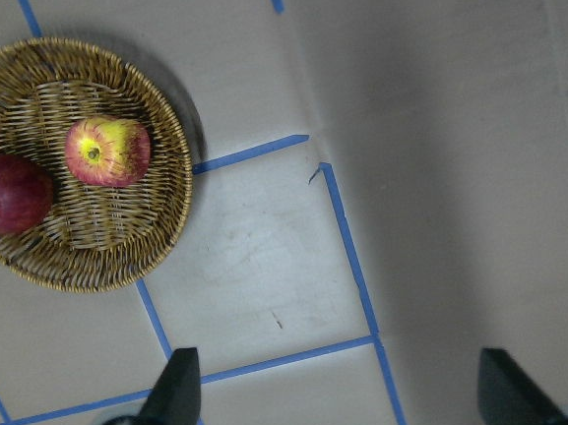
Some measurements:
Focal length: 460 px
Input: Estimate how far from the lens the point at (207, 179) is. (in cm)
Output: 47.8 cm.
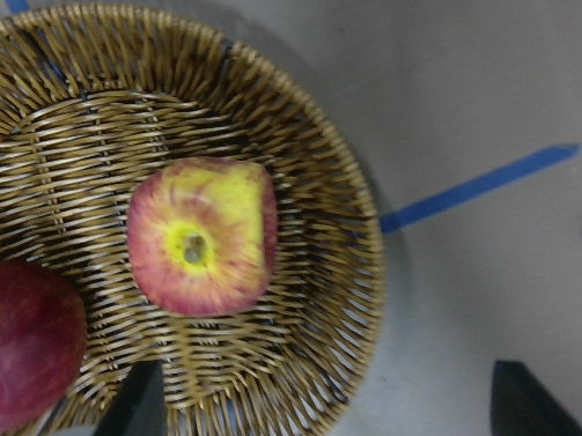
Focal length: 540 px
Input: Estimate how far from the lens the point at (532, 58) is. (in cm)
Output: 26.3 cm.
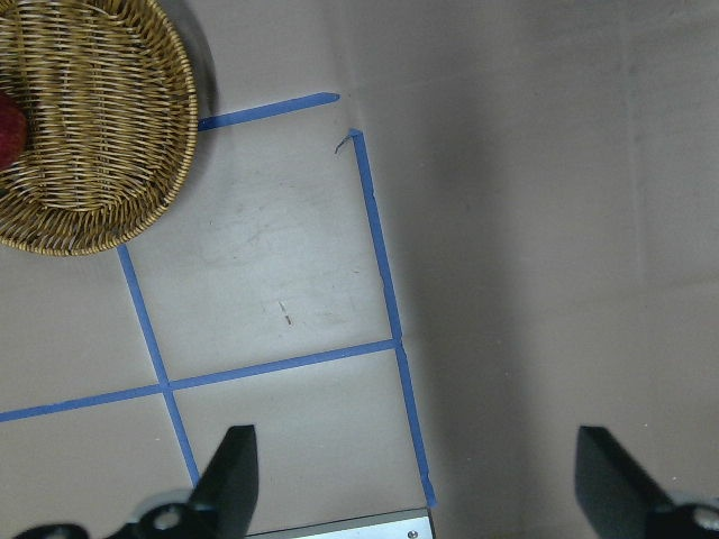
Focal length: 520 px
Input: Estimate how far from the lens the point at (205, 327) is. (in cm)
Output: 50.2 cm.
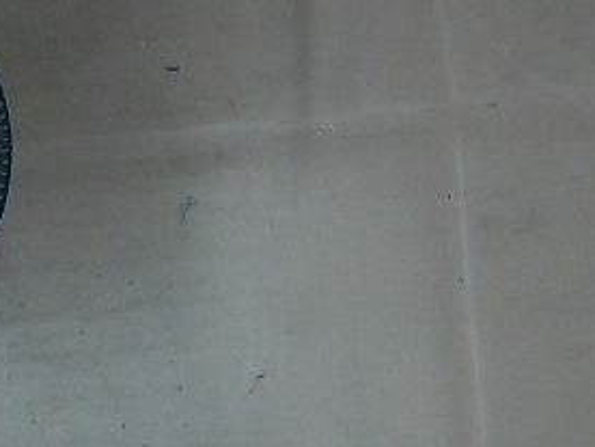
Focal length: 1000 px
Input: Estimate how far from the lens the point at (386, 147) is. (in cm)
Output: 43.8 cm.
